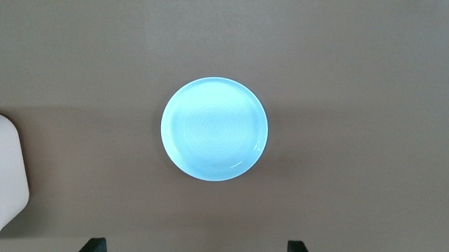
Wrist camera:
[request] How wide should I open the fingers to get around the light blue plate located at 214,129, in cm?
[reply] 18.6 cm.
